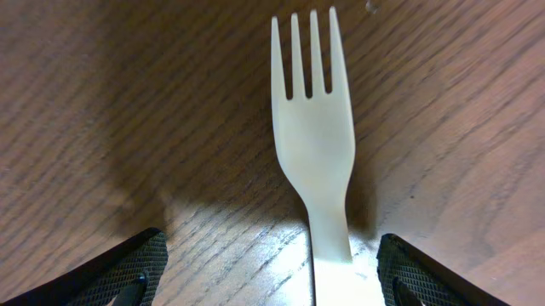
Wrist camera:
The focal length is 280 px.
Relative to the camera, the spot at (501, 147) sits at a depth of ninety-four millimetres.
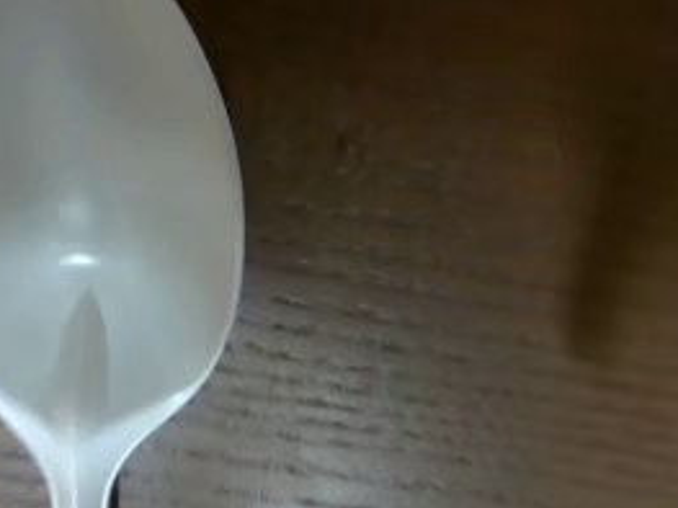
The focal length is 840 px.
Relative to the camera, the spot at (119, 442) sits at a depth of one hundred nine millimetres.
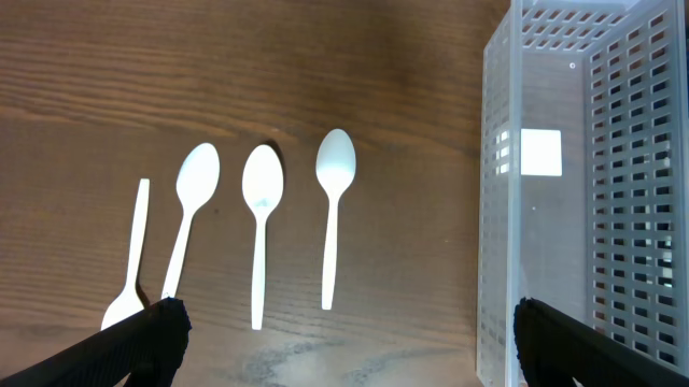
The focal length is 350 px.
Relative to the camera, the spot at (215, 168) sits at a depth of three hundred twenty-eight millimetres.
